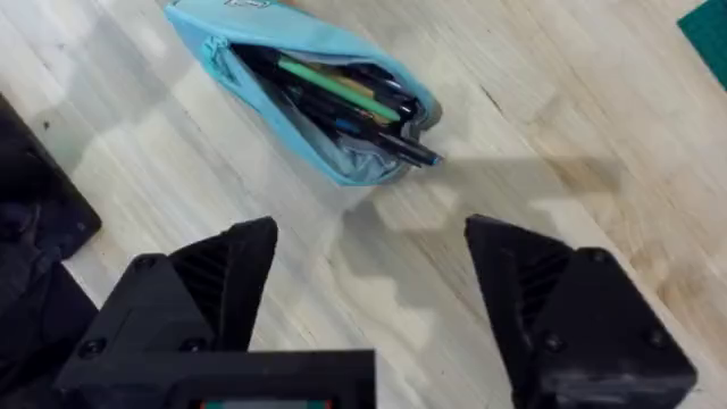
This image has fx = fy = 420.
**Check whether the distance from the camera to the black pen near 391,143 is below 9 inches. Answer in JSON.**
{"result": false}

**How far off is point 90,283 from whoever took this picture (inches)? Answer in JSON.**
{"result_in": 17.6}

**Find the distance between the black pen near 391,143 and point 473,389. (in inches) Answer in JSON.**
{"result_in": 9.6}

